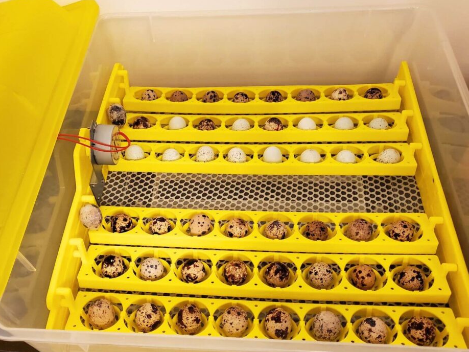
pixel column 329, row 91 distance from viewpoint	34 inches
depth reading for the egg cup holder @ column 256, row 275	27 inches
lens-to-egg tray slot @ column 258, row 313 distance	26 inches
